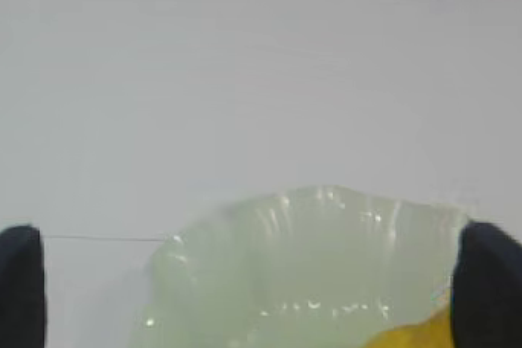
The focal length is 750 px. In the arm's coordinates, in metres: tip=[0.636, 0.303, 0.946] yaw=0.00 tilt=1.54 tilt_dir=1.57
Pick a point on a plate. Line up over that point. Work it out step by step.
Plate: at (206, 258)
Spot straight below the gripper: below the picture
Error right in the picture ≈ 0.001 m
Error up in the picture ≈ 0.200 m
Picture right, in the arm's axes = (cos(yaw), sin(yaw)) = (cos(0.00), sin(0.00)) = (1.000, 0.000)
Picture up, in the arm's axes = (-sin(yaw), cos(yaw)) = (0.000, 1.000)
Move = error right · picture right + error up · picture up = 0.001 · (1.000, 0.000) + 0.200 · (0.000, 1.000) = (0.001, 0.200) m
Goal = tip + move = (0.636, 0.303) + (0.001, 0.200) = (0.637, 0.503) m
Length of the move = √(0.001² + 0.200²) = 0.200 m
Already lined up (within 0.02 m)? 0.200 ≥ 0.02, so no
